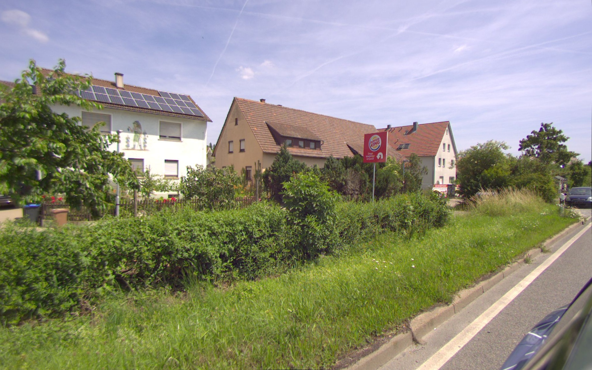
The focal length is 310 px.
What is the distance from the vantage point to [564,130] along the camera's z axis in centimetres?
3278

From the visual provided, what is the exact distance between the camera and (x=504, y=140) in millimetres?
24335

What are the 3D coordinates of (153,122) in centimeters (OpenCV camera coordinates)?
(-1025, -419, 2267)

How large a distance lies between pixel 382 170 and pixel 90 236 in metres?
27.7

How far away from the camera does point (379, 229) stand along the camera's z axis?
29.2ft

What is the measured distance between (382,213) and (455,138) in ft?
173

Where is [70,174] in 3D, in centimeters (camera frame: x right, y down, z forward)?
(-358, -11, 495)

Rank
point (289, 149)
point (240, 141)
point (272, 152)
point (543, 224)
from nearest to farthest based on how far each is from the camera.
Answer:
point (543, 224), point (289, 149), point (272, 152), point (240, 141)

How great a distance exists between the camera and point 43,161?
17.0 ft

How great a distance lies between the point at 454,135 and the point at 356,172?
37.7 m

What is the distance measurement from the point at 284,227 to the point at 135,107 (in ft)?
64.2

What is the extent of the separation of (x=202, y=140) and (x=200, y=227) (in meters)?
21.2

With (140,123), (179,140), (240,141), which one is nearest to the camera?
(140,123)

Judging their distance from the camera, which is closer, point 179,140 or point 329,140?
point 179,140

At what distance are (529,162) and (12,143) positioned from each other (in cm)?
2884

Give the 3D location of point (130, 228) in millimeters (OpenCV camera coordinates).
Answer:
(-2499, 698, 4746)

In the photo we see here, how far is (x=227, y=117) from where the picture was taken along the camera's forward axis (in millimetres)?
33915

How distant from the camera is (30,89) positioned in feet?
15.8

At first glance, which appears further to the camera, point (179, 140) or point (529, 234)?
point (179, 140)

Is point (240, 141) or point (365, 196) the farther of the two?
point (240, 141)

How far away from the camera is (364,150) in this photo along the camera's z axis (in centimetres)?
1097

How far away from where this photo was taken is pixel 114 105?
20.7 meters

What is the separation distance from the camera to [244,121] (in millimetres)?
31377
